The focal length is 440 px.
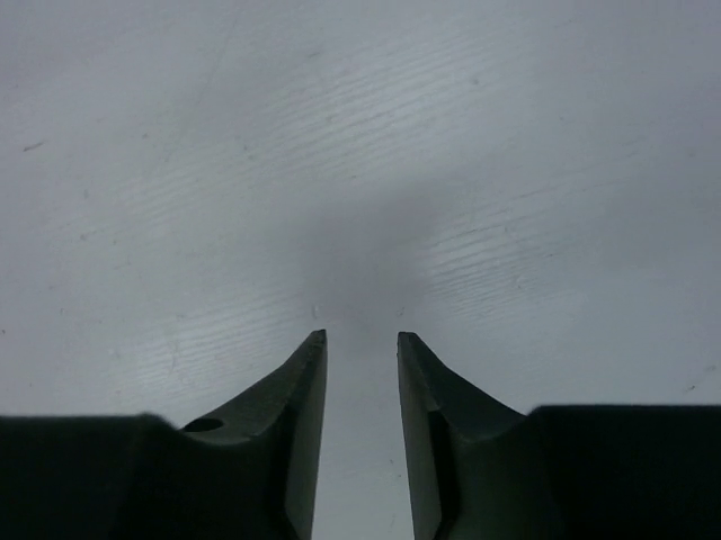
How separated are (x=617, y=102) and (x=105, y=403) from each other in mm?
279

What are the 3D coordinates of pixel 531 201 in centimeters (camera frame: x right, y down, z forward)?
(7.2, -3.1, 19.4)

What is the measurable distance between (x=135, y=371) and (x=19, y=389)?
0.210 ft

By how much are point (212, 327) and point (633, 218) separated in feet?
0.655

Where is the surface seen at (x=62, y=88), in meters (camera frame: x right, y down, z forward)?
(-0.132, -0.080, 0.190)

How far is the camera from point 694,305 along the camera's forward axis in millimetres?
202

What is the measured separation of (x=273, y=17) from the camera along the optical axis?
0.180 m

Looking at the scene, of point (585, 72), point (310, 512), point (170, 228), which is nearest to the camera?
point (310, 512)

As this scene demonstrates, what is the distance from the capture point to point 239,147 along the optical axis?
19.3cm

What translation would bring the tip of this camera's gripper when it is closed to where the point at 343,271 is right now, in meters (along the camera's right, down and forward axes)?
(-0.008, -0.024, 0.055)

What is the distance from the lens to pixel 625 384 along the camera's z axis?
0.694 feet

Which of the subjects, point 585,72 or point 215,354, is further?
point 215,354

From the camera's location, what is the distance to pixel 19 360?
22.2 cm

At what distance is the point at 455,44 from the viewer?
18.0 cm

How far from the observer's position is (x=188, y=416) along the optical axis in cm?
22.5

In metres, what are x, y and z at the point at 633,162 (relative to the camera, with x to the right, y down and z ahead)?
(0.115, -0.047, 0.188)

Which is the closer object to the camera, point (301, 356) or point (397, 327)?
point (301, 356)

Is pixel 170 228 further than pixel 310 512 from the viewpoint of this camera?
Yes

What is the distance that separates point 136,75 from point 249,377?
0.145 m

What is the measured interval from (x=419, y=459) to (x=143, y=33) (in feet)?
0.647

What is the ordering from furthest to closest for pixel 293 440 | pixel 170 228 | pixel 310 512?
pixel 170 228, pixel 310 512, pixel 293 440

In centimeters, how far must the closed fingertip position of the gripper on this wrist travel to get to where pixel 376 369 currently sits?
7.1

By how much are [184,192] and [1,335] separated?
0.123m

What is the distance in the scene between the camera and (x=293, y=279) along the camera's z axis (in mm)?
206

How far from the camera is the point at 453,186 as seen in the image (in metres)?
0.193

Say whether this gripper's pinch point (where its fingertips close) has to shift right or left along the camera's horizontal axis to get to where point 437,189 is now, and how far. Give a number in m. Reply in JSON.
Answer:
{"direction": "right", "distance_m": 0.033}

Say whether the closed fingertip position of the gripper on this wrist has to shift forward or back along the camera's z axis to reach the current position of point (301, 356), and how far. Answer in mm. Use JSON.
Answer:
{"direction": "back", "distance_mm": 29}
